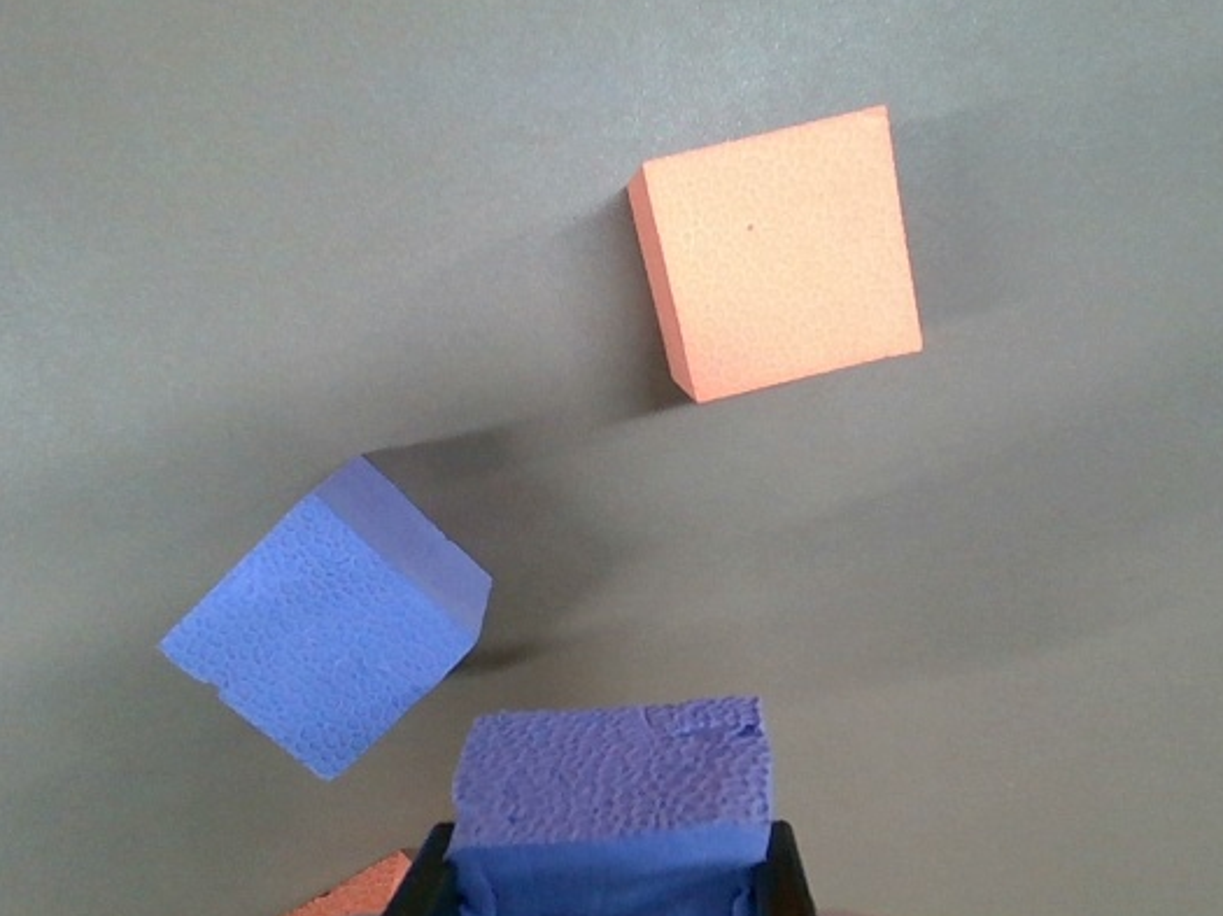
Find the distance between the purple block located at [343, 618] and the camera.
That's 238 mm.
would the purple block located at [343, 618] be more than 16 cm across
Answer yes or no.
no
